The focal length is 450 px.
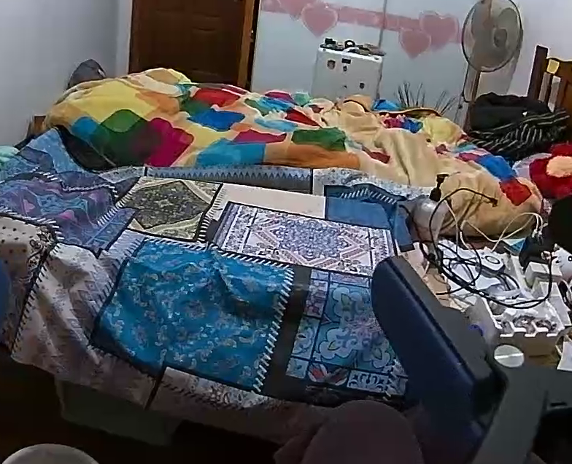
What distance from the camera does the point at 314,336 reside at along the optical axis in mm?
645

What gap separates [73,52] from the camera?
7.116 ft

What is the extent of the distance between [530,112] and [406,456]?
63.82 inches

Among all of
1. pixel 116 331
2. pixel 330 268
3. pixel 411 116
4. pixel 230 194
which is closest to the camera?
pixel 116 331

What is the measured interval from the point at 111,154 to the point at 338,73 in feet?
4.84

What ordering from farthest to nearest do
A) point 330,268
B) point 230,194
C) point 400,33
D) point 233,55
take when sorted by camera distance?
point 233,55, point 400,33, point 230,194, point 330,268

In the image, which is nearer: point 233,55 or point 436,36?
point 436,36

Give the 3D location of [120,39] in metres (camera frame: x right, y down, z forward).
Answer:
(-1.192, -1.392, 2.885)

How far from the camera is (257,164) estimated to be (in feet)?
3.33

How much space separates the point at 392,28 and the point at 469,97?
61.7 centimetres

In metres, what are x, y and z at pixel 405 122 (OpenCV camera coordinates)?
(0.468, -0.399, 1.648)

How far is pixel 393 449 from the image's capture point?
36.9cm

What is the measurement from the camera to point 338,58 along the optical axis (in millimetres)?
2143

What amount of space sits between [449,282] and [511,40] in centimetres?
176.0

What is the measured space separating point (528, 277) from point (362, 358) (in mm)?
483

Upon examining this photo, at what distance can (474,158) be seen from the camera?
1.27 metres

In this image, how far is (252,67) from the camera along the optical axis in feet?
8.11

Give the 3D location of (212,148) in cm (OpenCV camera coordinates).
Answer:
(-17.7, -20.3, 106.4)

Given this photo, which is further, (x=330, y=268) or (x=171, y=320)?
(x=330, y=268)

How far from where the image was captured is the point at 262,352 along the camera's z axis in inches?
24.68

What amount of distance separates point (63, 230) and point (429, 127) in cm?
137.6

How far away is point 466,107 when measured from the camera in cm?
241.7

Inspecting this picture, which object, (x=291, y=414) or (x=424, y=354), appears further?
(x=291, y=414)
